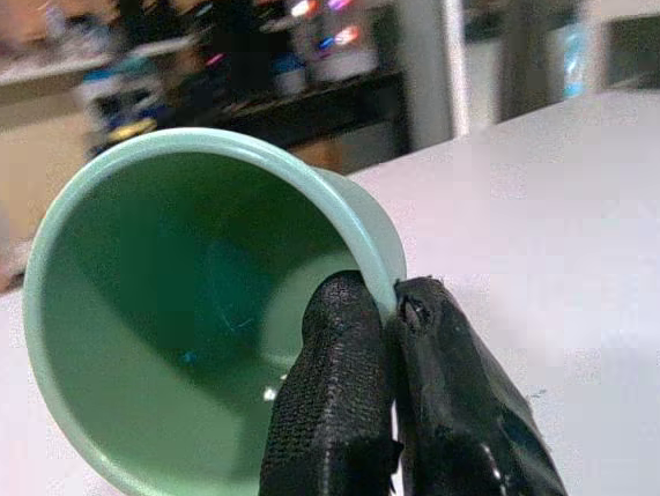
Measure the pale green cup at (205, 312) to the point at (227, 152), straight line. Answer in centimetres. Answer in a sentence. distance from the pale green cup at (205, 312) to the point at (227, 152) is roughly 8.2 centimetres
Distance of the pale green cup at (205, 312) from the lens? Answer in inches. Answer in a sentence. From the lens, the pale green cup at (205, 312) is about 6.1 inches away.
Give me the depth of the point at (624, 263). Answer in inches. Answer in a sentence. The range from the camera to the point at (624, 263) is 14.0 inches.
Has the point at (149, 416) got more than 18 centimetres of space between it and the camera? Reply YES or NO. NO
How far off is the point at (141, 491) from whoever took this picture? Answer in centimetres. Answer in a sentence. The estimated depth of the point at (141, 491) from the camera is 9.9 centimetres.
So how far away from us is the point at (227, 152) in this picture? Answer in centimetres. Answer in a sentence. The distance between the lens and the point at (227, 152) is 8.7 centimetres.
